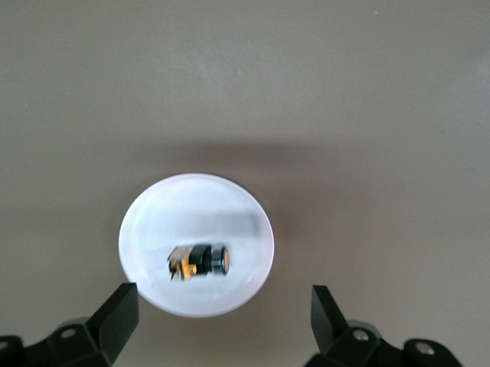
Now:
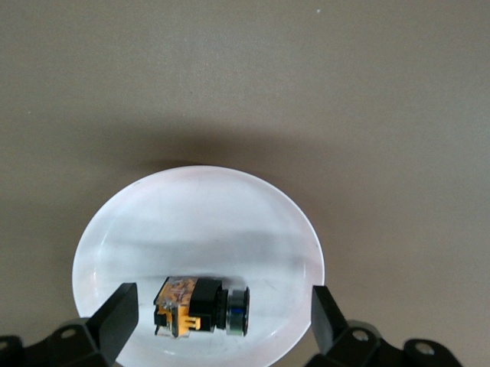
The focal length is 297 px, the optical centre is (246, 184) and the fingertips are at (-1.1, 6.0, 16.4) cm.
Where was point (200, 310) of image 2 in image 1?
[194, 261]
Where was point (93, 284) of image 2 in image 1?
[131, 255]
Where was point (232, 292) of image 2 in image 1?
[213, 250]
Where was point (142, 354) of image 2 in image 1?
[165, 295]
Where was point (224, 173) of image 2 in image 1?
[201, 178]
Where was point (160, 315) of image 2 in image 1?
[172, 268]
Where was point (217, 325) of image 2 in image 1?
[207, 271]
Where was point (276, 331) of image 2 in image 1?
[250, 276]
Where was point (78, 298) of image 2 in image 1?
[123, 265]
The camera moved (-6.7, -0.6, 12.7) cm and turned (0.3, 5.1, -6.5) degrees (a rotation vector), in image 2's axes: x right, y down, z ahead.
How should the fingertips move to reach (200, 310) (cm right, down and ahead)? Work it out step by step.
Match in image 1: (194, 261)
Lens distortion: small
With the camera's turn undone = (194, 261) rotated by (-0.3, -5.1, 6.5) degrees = (157, 256)
Parallax in y = 256 - 310 = -54 px
Pixels from centre = 256 - 184 = 72 px
Depth = (focal length * move down - pixels from centre * move ahead) / parallax = (297 * (-0.6) - 72 * 12.7) / (-54) = (-178.2 - 914.4) / (-54) = -1092.6 / (-54) = 20.2 cm
Right of the camera = (x - centre x) * depth / focal length = (200 - 246) * 20.2 / 297 = -3.1 cm
Down from the camera = (y - centre y) * depth / focal length = (310 - 184) * 20.2 / 297 = 8.6 cm
From the fingertips = (right, down, depth) - fingertips = (-3.1, 8.6, 20.2) - (-1.1, 6.0, 16.4) = (-2.0, 2.6, 3.8) cm
If I closed now, would that point be between the fingertips? no
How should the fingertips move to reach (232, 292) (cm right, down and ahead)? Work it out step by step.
Match in image 1: (213, 250)
Lens distortion: small
With the camera's turn undone = (213, 250) rotated by (-0.3, -5.1, 6.5) degrees = (178, 247)
Parallax in x = 178 - 232 = -54 px
Pixels from centre = 178 - 246 = -68 px
Depth = (focal length * move right - pixels from centre * move ahead) / parallax = (297 * (-6.7) - (-68) * 12.7) / (-54) = (-1989.9 - (-863.6)) / (-54) = -1126.3 / (-54) = 20.9 cm
Right of the camera = (x - centre x) * depth / focal length = (232 - 246) * 20.9 / 297 = -1.0 cm
Down from the camera = (y - centre y) * depth / focal length = (292 - 184) * 20.9 / 297 = 7.6 cm
From the fingertips = (right, down, depth) - fingertips = (-1.0, 7.6, 20.9) - (-1.1, 6.0, 16.4) = (0.1, 1.6, 4.5) cm
If I closed now, would that point be between the fingertips? no
